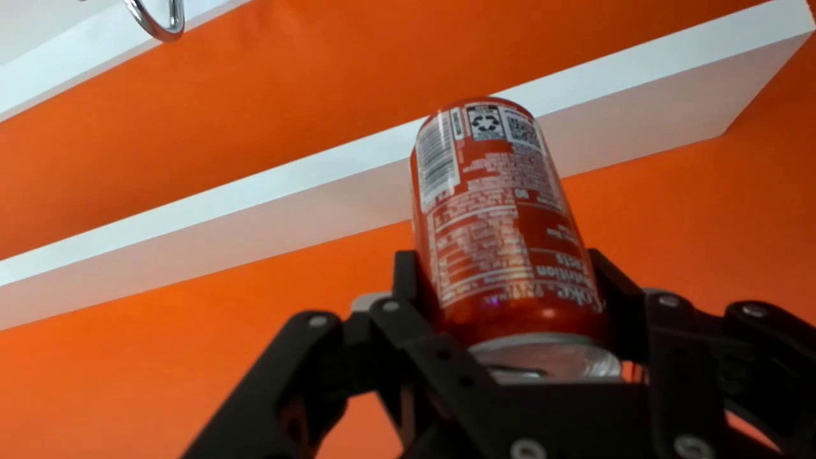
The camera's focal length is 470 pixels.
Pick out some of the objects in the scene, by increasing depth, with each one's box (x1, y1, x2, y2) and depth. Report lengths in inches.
1. white shelf: [0, 0, 814, 328], 12.1 in
2. white shelf: [0, 0, 249, 122], 31.7 in

